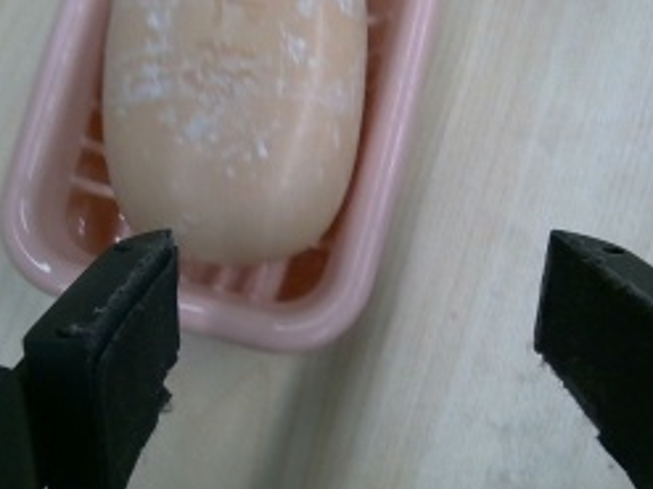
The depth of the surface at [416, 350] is 6 in.
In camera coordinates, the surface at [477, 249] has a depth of 6 in.
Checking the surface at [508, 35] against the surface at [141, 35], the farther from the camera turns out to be the surface at [508, 35].
